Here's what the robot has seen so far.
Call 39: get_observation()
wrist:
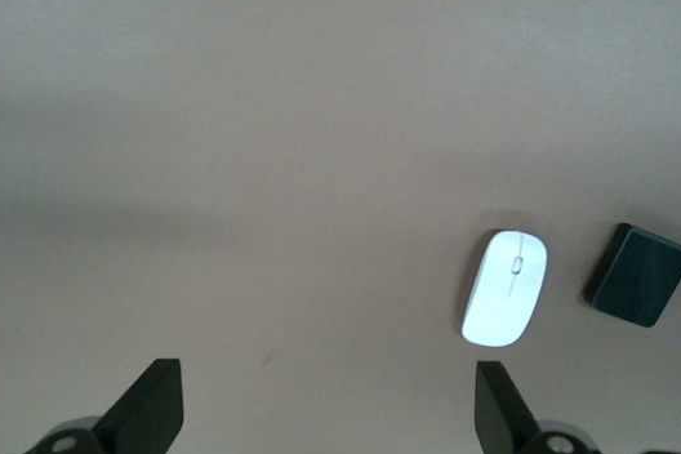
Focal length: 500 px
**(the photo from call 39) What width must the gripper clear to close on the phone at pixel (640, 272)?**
I'd say 7.9 centimeters.

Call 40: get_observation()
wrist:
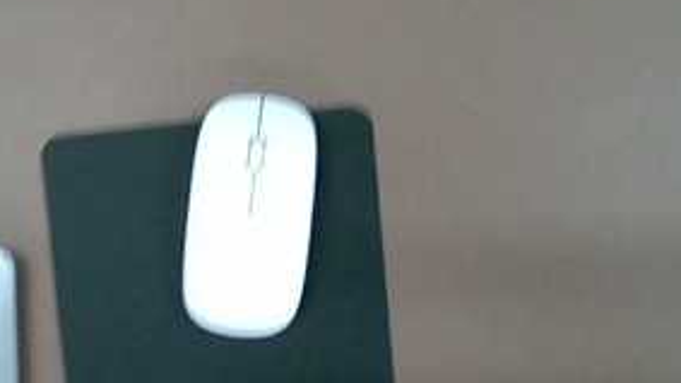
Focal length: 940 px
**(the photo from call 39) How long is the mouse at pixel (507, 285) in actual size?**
Estimated 11.1 centimeters.

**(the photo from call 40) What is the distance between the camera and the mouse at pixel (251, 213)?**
That's 42.9 centimeters.

